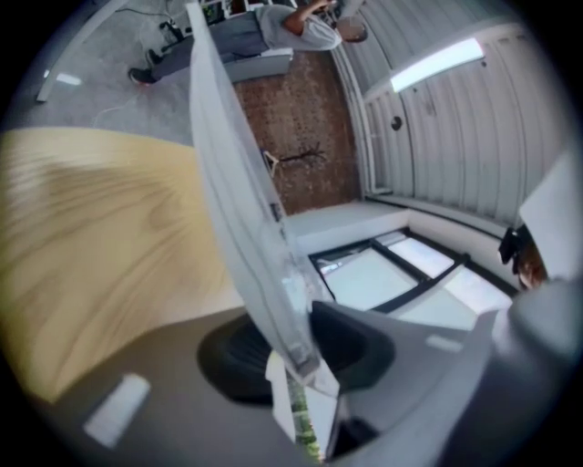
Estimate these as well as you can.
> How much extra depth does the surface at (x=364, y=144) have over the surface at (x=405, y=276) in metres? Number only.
0.93
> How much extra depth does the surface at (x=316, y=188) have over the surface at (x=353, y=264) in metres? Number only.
0.97
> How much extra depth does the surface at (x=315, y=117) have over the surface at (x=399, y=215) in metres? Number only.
0.39
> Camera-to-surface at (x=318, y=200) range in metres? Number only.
2.52
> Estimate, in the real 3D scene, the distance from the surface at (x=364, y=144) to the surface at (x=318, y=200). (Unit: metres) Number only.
1.31
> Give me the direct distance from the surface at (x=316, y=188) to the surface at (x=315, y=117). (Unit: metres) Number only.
1.31
